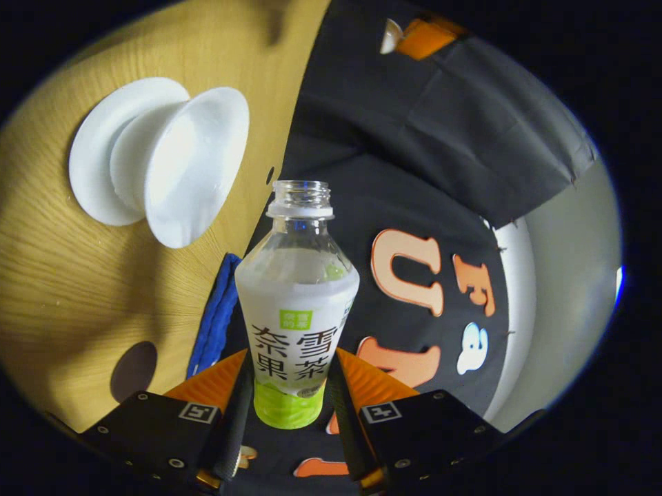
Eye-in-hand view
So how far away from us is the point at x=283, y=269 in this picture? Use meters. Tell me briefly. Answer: In camera coordinates, the point at x=283, y=269 has a depth of 0.083 meters.
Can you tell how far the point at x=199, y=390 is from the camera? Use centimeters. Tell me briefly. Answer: The point at x=199, y=390 lies at roughly 6.9 centimeters from the camera.
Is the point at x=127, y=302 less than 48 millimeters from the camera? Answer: No.
